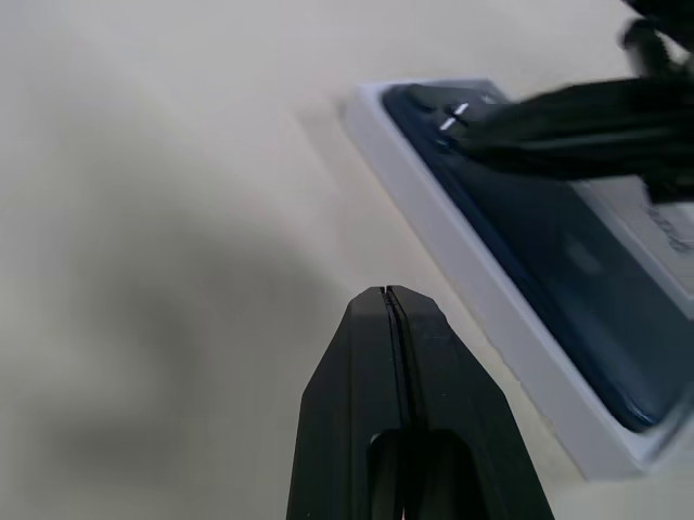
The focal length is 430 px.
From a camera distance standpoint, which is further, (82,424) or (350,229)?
(350,229)

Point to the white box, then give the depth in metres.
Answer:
(468, 280), 0.159 metres

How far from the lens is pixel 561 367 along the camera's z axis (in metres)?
0.137

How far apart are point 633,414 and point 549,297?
4.4 cm

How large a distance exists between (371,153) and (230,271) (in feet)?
0.286

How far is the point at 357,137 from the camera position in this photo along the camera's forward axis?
192mm

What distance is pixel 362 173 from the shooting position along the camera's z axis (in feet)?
0.603

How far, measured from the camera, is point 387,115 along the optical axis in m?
0.182

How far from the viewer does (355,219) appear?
16.8 cm

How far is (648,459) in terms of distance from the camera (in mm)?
128

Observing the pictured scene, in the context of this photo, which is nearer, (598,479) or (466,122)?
(598,479)

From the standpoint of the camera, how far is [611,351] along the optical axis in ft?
0.475

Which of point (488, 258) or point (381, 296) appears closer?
point (381, 296)

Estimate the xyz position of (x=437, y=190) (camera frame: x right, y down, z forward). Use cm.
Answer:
(3.5, -2.8, 16.4)

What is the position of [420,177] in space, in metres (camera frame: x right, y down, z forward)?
(0.029, -0.033, 0.167)

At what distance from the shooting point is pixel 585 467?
0.141 metres

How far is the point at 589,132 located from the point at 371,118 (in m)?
0.084
